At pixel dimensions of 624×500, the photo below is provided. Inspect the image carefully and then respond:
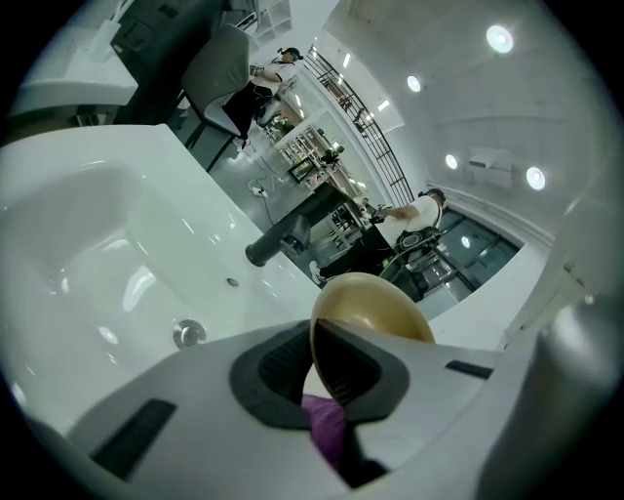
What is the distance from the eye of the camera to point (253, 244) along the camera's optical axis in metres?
0.234

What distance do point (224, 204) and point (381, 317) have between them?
28.3 centimetres

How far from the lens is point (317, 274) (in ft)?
5.095

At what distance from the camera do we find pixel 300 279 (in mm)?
305

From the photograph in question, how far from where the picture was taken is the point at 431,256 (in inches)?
143.74

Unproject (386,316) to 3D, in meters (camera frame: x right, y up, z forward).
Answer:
(0.076, -0.071, 0.134)

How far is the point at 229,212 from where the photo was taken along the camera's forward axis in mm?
231

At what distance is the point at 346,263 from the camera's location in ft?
4.558

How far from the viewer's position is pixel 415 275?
1793 millimetres

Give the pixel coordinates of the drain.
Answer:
[187, 335]

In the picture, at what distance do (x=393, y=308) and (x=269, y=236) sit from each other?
0.191 metres

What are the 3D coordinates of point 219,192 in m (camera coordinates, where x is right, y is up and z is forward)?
(-0.166, 0.098, 0.229)

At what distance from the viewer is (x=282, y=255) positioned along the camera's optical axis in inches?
11.64
